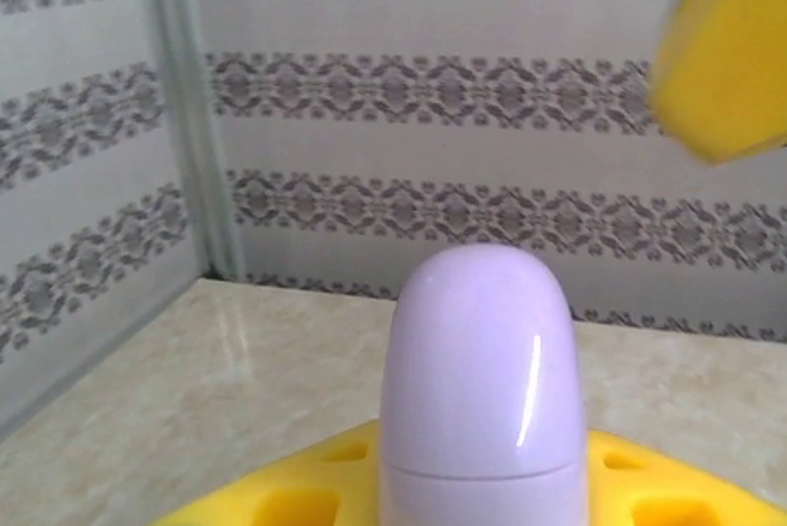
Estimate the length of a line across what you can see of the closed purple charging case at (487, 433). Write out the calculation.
Actual size ≈ 1.9 cm
Endpoints: (380, 433), (585, 433)
Size in pixels = 585 - 380 = 205 px
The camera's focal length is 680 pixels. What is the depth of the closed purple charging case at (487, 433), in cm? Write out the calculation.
Depth = focal length × actual size / size in pixels = 680 × 1.9 / 205 = 6.3 cm
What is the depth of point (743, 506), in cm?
6.8
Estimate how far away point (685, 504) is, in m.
0.069
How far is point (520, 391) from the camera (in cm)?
6.0
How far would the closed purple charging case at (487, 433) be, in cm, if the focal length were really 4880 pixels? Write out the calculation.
Depth = focal length × actual size / size in pixels = 4880 × 1.9 / 205 = 45.2 cm
